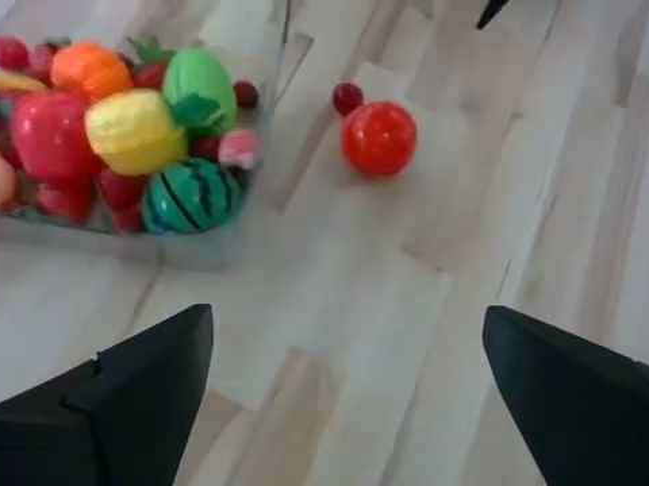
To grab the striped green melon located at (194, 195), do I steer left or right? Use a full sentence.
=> The lateral correction needed for the striped green melon located at (194, 195) is to the left.
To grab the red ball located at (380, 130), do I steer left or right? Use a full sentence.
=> The lateral correction needed for the red ball located at (380, 130) is to the right.
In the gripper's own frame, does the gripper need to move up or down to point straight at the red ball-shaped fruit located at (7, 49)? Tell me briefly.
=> Move up.
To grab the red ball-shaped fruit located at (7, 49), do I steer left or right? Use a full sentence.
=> The lateral correction needed for the red ball-shaped fruit located at (7, 49) is to the left.
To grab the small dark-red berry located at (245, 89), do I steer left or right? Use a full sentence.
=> The lateral correction needed for the small dark-red berry located at (245, 89) is to the left.
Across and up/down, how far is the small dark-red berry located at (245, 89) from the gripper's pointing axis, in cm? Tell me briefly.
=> It's 6.0 centimetres left and 5.5 centimetres up.
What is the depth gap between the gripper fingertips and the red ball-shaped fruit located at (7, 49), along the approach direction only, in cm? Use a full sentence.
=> The approach-axis offset between the TCP and the red ball-shaped fruit located at (7, 49) is 24.5 centimetres.
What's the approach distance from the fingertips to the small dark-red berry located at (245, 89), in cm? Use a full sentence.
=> Ignoring sideways offset, the small dark-red berry located at (245, 89) is ahead of the fingertips along the tool axis by 24.9 centimetres.
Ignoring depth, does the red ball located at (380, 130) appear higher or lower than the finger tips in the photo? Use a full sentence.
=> The red ball located at (380, 130) is higher in the photo.
